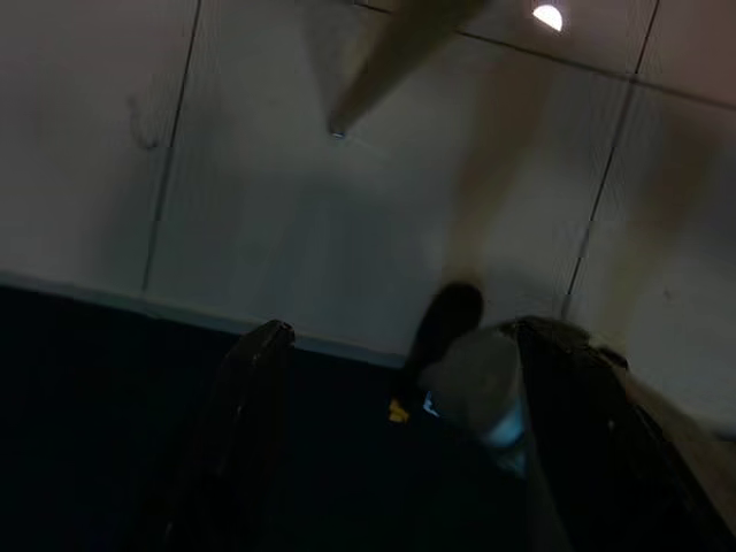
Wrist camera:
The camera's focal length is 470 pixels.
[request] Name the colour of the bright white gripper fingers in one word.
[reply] Black
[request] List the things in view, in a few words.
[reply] Gripper fingers, pale rounded object, tiles, dark surface
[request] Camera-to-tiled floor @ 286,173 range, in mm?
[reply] around 593 mm
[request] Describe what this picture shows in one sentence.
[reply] A dim, blurry view from a gripper shows its dark fingers near a pale rounded object, with large tiles and a dark area behind.
